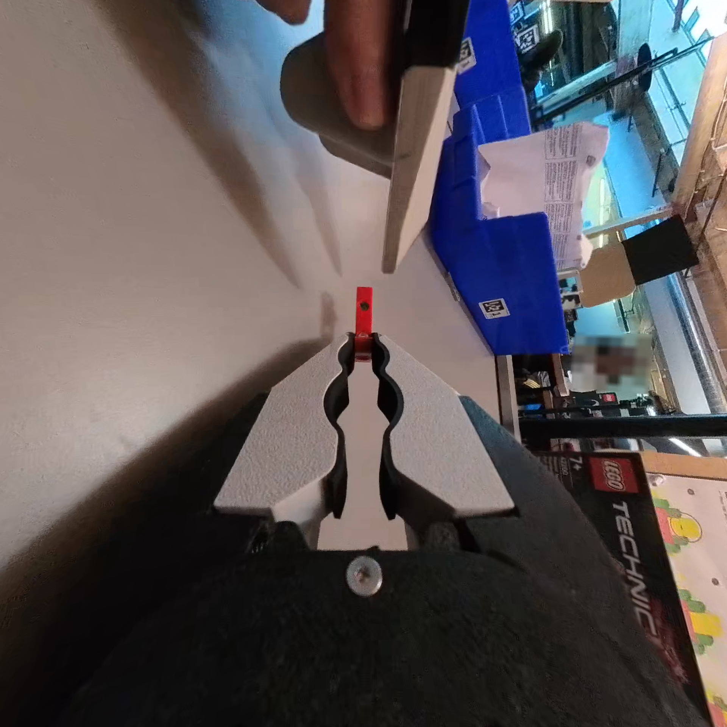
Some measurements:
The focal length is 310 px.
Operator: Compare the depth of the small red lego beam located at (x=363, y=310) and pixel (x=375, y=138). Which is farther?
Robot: small red lego beam located at (x=363, y=310)
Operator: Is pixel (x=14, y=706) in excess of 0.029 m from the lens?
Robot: Yes.
